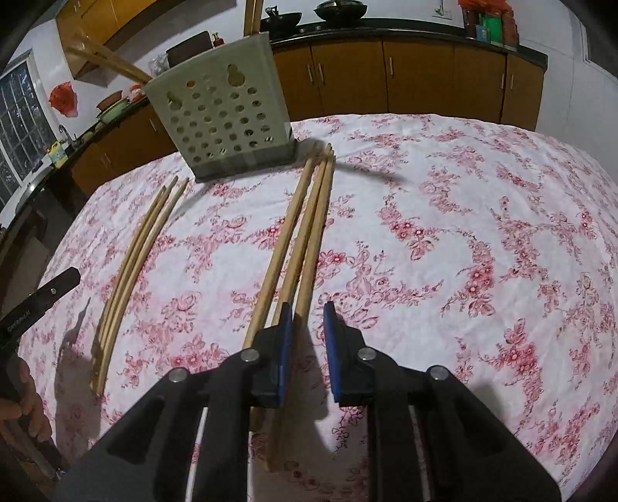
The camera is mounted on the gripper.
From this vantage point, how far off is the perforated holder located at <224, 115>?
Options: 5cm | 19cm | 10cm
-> 19cm
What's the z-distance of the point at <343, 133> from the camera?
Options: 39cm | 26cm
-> 26cm
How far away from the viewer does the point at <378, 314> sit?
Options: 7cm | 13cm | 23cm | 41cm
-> 13cm
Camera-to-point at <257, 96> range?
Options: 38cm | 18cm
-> 18cm
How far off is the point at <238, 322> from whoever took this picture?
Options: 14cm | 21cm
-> 14cm
